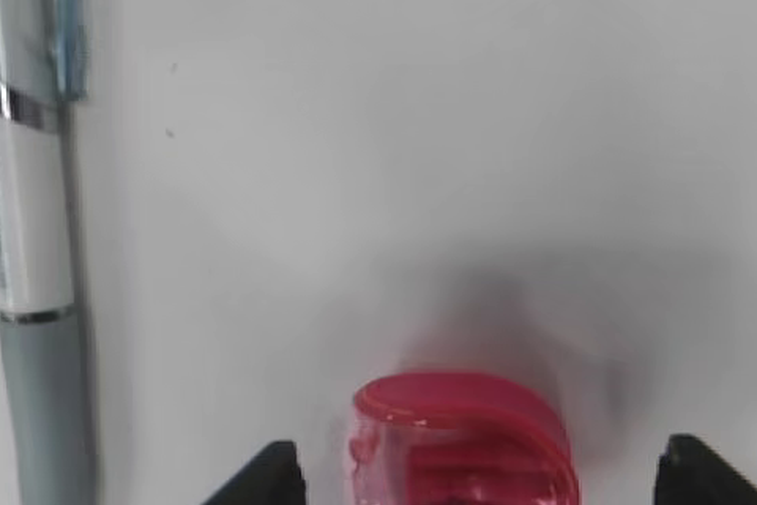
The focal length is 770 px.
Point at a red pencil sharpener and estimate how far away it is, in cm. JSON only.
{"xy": [458, 461], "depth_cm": 12.9}
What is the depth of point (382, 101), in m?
0.131
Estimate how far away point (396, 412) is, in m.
0.128
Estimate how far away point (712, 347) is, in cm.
14.1
